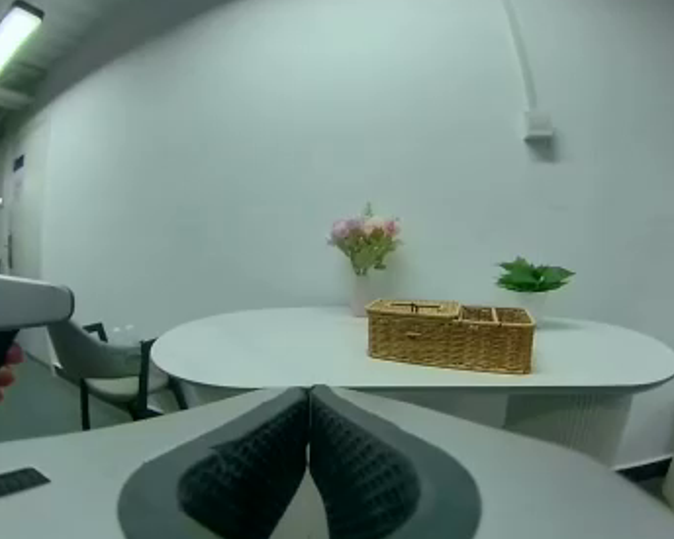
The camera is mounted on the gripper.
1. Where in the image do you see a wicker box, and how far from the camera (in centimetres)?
(451, 336), 54 centimeters
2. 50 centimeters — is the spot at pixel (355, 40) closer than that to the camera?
no
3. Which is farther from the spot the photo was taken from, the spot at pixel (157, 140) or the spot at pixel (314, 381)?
the spot at pixel (157, 140)
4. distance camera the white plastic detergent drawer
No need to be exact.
can't see any white plastic detergent drawer
